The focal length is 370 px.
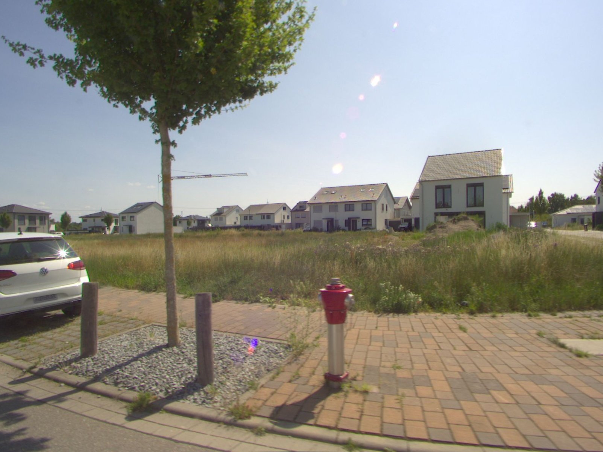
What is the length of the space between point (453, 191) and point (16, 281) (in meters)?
40.2

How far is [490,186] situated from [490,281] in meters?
35.3

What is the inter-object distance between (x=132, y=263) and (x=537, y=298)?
31.8 ft

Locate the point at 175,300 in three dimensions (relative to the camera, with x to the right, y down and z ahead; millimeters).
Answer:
(-2570, 1455, 7456)

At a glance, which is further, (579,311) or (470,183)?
(470,183)

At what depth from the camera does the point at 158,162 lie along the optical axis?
4.25 m

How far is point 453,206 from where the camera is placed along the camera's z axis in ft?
130

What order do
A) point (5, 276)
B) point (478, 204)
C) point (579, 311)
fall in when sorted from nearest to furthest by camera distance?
point (5, 276) → point (579, 311) → point (478, 204)

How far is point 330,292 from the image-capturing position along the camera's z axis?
7242 mm

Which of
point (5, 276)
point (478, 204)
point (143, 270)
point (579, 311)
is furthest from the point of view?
point (478, 204)

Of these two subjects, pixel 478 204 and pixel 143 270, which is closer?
pixel 143 270

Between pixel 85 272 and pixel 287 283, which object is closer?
pixel 85 272

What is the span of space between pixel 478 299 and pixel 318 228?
6788 cm

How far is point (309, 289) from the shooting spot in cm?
782

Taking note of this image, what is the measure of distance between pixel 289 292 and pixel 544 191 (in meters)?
63.6

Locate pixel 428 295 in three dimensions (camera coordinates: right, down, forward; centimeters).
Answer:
(222, 118, 650)

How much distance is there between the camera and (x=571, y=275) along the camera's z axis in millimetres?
7285

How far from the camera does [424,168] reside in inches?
1724

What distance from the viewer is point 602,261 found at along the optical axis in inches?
315

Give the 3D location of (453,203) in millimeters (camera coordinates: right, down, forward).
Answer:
(16099, -2255, 39718)

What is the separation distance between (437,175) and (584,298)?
37127 millimetres

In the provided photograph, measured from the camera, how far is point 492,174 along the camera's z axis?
38.2 metres

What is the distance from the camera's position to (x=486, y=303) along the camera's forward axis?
618 cm
